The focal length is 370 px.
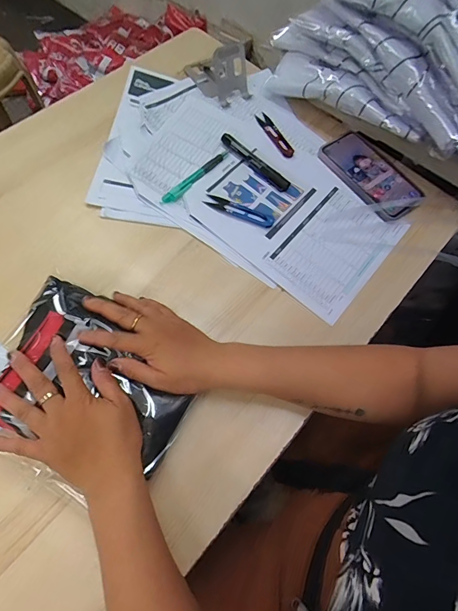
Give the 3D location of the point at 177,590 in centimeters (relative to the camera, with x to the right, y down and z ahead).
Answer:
(-4.0, 22.3, 28.9)

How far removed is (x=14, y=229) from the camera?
1.614 ft

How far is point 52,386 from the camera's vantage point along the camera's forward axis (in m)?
0.365

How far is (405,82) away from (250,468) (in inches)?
21.14

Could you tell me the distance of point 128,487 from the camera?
0.322 m

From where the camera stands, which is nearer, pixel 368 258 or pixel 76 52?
pixel 368 258

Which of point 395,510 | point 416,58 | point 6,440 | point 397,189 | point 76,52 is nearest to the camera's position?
point 395,510

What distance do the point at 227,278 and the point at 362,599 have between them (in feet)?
1.174

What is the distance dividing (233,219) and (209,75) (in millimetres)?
300

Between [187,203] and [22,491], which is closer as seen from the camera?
[22,491]

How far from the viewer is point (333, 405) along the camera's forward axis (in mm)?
390

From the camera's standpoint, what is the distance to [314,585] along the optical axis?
363mm

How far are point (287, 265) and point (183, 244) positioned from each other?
5.76 inches

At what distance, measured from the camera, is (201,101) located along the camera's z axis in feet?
2.021

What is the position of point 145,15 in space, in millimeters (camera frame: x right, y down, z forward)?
(-384, -1338, 1707)

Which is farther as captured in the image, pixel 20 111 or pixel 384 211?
pixel 20 111

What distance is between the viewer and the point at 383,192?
1.836 feet

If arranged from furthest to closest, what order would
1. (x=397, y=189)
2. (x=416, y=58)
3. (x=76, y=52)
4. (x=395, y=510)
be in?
(x=76, y=52) → (x=397, y=189) → (x=416, y=58) → (x=395, y=510)

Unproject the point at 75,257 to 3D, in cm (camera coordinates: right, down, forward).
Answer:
(-19.8, -6.1, 47.7)

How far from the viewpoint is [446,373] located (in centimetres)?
34.2

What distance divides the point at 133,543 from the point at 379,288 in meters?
0.417

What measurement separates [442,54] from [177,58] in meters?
0.486

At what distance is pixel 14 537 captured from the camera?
361 mm
